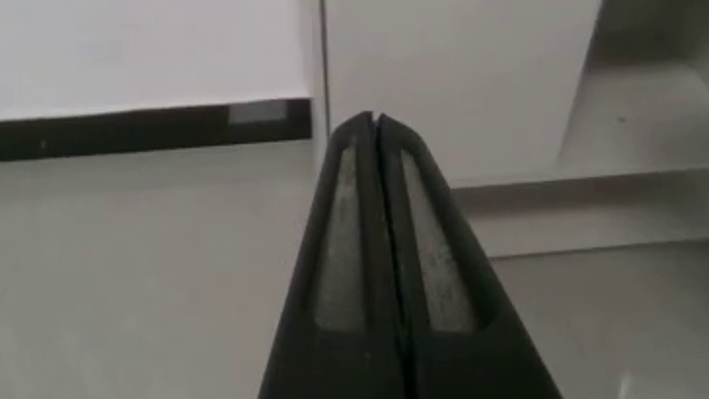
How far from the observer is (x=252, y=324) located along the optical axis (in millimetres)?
707

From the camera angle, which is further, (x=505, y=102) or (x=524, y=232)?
(x=524, y=232)

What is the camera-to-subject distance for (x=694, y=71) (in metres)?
0.78

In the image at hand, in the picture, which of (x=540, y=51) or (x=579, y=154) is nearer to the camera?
(x=540, y=51)

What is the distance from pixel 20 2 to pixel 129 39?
0.13m

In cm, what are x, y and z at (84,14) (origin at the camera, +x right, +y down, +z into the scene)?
(-32.4, -22.1, 73.5)

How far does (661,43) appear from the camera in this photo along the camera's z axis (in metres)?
0.81

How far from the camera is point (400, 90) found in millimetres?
565

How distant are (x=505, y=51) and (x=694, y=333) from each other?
396 mm

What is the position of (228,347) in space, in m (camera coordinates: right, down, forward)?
(-0.137, 0.158, 0.690)

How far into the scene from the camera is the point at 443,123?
0.60 meters

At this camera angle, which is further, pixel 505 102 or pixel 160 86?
pixel 160 86

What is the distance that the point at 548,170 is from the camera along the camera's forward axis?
0.67m

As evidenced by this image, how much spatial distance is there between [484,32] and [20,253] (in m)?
0.60

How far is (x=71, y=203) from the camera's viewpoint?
31.82 inches

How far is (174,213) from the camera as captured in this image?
80.1 cm

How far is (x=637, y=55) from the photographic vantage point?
2.620 feet

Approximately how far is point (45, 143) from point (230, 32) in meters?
0.30

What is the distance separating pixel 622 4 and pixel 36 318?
0.80 m

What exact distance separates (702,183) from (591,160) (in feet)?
0.65

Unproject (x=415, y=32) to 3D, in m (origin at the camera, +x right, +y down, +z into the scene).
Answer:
(0.050, -0.139, 0.527)
